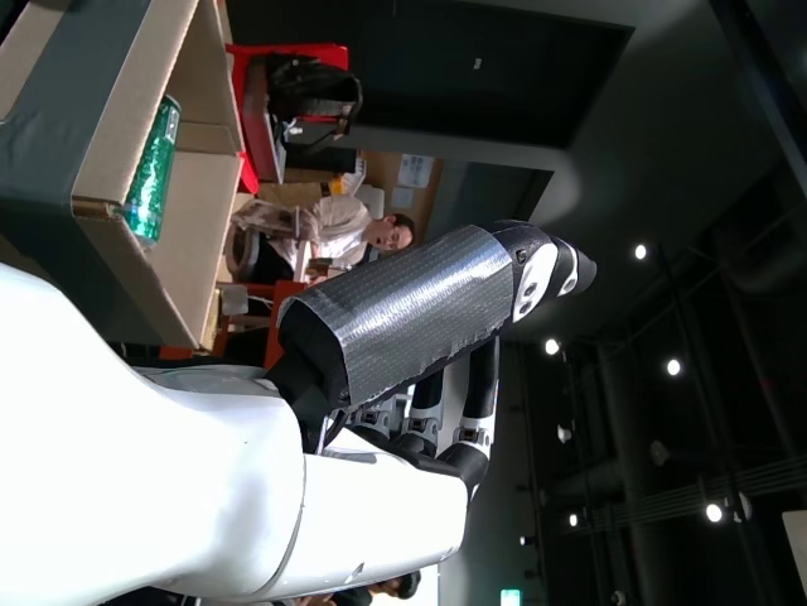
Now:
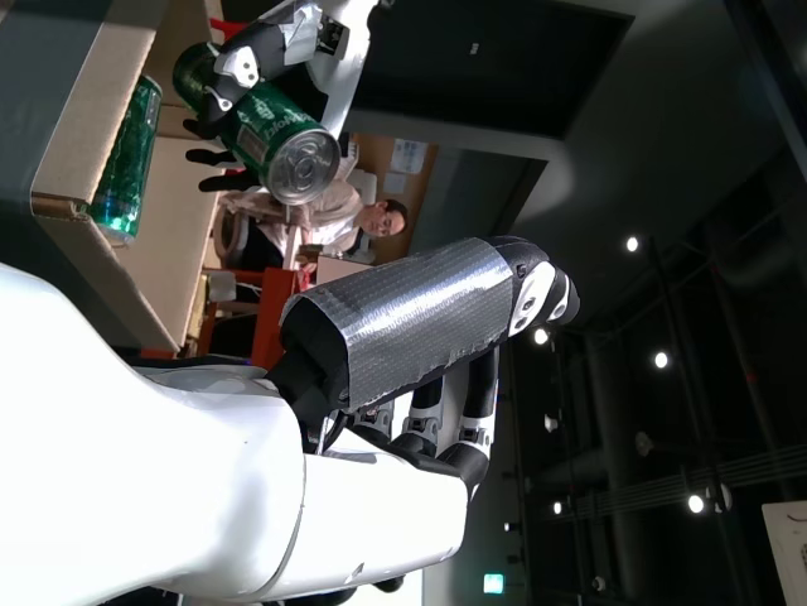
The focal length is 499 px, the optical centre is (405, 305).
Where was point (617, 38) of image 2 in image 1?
[618, 49]
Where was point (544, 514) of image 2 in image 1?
[560, 527]
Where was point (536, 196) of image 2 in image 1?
[543, 206]
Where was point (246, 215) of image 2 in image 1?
[257, 231]
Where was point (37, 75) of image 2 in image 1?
[75, 93]
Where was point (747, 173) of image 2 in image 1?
[753, 178]
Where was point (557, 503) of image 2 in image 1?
[573, 515]
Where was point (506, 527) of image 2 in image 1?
[521, 540]
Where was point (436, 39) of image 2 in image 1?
[440, 56]
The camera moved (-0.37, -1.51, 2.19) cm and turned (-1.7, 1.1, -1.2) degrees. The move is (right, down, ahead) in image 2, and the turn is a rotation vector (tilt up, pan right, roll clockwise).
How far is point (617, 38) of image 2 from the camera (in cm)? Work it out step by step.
In image 1: (618, 49)
Lens distortion: small
With the camera's turn undone = (618, 49) rotated by (1.7, -1.1, 1.2) degrees = (615, 37)
Shift in x = 615 - 617 = -2 px, too small to triangulate
Estimated depth ≈ 294.5 cm
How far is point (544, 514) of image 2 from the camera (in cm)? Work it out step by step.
In image 1: (560, 527)
Lens distortion: small
With the camera's turn undone = (560, 527) rotated by (1.7, -1.1, 1.2) degrees = (543, 511)
Shift in y = 511 - 514 = -3 px, too small to triangulate
Estimated depth ≈ 522.3 cm
